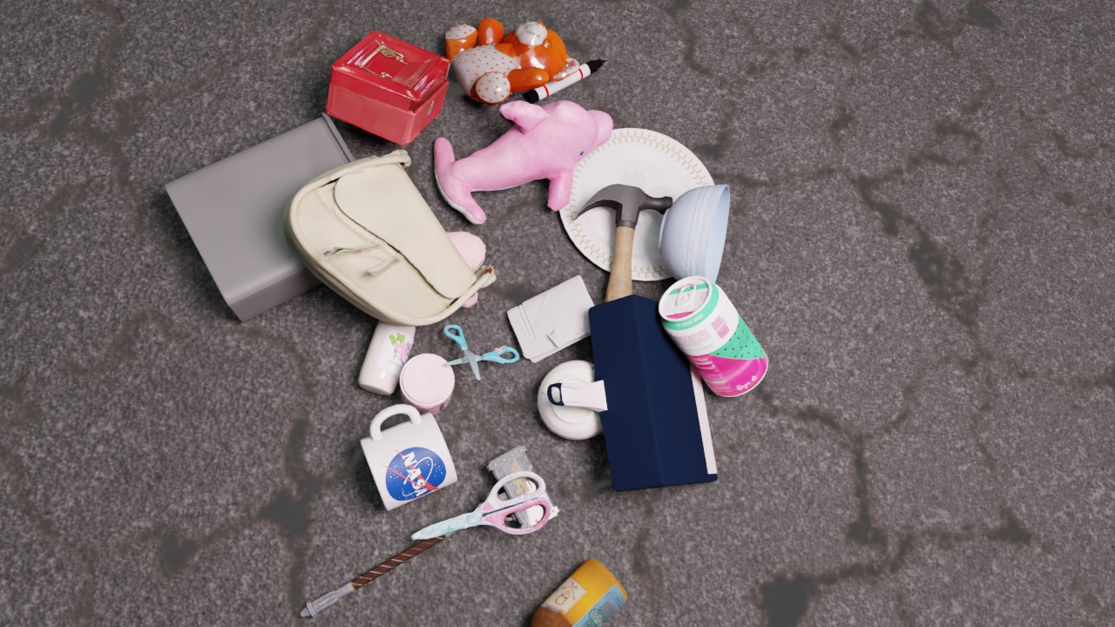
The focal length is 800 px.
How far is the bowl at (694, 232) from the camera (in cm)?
108.5
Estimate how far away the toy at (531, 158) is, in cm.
110.4
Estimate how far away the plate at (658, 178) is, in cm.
116.8
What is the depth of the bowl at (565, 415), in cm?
103.1
